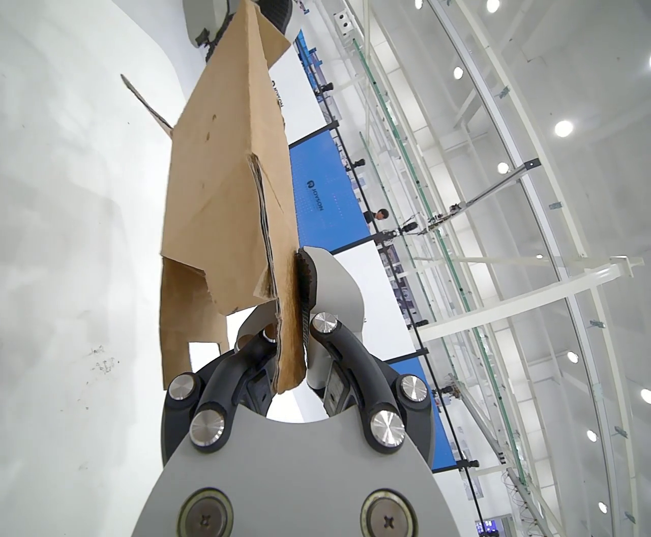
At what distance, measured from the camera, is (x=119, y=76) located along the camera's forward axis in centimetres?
37.0

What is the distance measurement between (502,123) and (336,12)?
371.2cm

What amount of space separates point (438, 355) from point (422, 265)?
1694 millimetres

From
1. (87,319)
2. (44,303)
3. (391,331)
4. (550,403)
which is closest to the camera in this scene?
(44,303)

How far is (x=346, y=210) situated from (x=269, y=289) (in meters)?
2.679

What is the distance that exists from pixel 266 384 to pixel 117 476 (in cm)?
21.3

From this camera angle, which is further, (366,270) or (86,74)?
(366,270)

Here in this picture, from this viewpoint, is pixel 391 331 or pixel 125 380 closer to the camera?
pixel 125 380

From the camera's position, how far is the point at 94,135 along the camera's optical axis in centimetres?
29.2

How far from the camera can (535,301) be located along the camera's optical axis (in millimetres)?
2301

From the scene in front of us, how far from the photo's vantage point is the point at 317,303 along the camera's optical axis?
0.309 feet

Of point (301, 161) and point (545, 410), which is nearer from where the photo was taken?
point (301, 161)

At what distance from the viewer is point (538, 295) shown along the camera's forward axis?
2292mm

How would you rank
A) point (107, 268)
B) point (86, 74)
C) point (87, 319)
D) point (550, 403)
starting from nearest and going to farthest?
1. point (87, 319)
2. point (107, 268)
3. point (86, 74)
4. point (550, 403)

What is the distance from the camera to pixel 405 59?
432.1 cm

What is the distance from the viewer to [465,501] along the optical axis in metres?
2.400

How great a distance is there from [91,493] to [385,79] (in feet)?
18.983

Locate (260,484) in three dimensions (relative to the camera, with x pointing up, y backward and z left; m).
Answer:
(-0.048, -0.052, 0.010)

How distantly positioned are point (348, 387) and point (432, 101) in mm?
5652

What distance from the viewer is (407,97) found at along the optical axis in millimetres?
4482

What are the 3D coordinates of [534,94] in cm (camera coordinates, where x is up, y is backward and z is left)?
(226.3, -304.3, -310.6)

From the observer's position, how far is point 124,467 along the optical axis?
0.196m

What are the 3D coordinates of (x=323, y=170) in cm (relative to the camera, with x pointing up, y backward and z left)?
(99.0, -271.3, -15.6)
